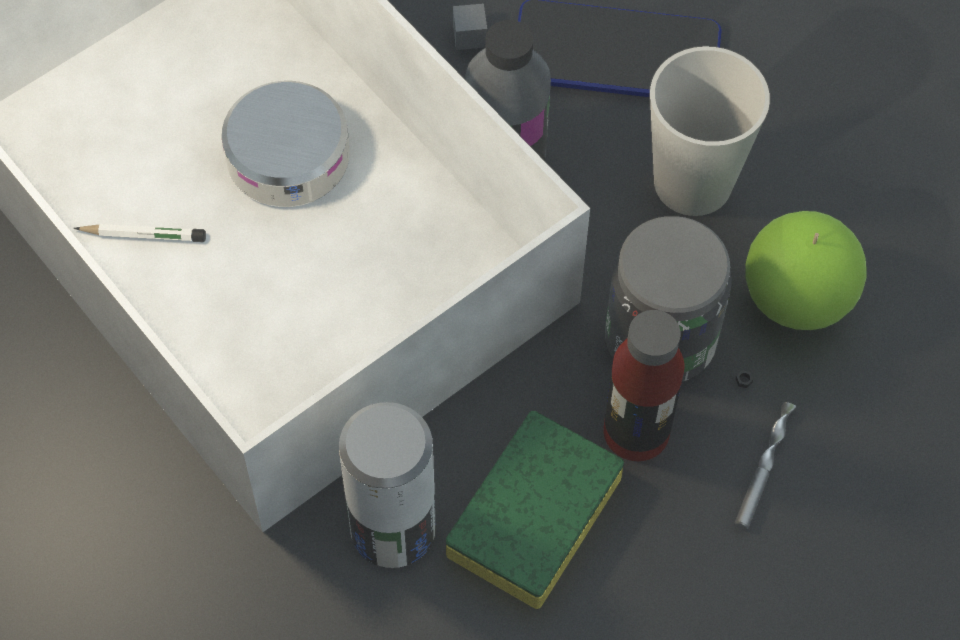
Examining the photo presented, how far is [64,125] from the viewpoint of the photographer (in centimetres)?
135.3

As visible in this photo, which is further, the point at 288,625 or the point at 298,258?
the point at 298,258

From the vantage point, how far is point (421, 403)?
123.6 cm

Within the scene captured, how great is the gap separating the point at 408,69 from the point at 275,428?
11.52 inches

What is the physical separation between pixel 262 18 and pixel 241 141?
0.435 feet

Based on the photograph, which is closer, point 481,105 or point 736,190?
point 481,105

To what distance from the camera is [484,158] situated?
4.163 ft

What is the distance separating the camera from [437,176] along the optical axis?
4.382 ft

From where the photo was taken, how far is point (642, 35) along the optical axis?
4.547ft

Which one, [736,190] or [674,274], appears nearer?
[674,274]

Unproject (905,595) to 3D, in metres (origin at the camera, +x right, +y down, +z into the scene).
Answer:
(0.262, 0.169, 1.199)

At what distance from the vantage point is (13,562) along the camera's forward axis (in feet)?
3.954

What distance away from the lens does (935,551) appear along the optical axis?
1212 millimetres

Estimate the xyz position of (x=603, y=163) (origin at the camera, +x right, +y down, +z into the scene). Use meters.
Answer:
(0.085, -0.108, 1.345)

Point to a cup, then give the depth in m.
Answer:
(704, 111), 1.312 m

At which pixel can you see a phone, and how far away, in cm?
(610, 43), 138.3 cm

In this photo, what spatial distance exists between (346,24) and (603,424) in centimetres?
32.9

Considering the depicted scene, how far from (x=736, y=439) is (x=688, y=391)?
0.147 feet

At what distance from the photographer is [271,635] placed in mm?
1184
